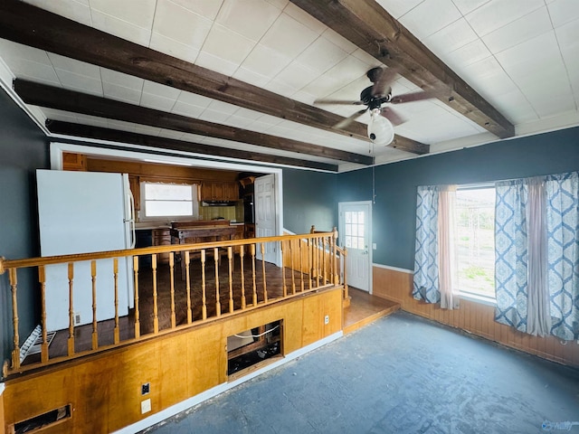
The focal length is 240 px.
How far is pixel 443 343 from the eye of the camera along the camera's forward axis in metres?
3.31

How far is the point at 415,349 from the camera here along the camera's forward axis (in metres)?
3.17

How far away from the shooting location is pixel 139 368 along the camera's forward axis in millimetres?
2010

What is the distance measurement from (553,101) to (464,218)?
1796 mm

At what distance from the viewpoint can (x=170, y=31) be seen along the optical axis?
143cm

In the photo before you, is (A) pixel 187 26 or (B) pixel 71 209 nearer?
(A) pixel 187 26

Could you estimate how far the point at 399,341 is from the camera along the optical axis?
3.37 m

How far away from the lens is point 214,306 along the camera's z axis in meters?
2.73

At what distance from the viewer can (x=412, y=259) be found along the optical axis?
14.1 ft

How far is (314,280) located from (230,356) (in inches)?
59.3

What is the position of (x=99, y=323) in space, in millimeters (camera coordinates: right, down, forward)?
(-1902, 1067, 2363)

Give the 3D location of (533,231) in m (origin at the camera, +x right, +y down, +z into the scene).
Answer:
(3.06, 0.19, 2.96)

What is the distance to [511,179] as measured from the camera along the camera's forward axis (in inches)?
125

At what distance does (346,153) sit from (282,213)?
5.71 ft

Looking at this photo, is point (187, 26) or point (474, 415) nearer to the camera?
point (187, 26)

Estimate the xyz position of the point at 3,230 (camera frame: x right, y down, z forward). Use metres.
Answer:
(-2.10, 0.10, 1.73)

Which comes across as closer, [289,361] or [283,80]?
[283,80]

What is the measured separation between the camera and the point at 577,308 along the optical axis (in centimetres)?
270

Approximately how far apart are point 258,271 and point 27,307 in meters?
2.79

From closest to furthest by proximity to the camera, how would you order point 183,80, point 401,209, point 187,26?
1. point 187,26
2. point 183,80
3. point 401,209

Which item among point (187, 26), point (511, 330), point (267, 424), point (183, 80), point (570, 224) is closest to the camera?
point (187, 26)

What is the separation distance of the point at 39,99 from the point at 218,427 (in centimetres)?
322

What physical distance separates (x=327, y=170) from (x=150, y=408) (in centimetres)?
491
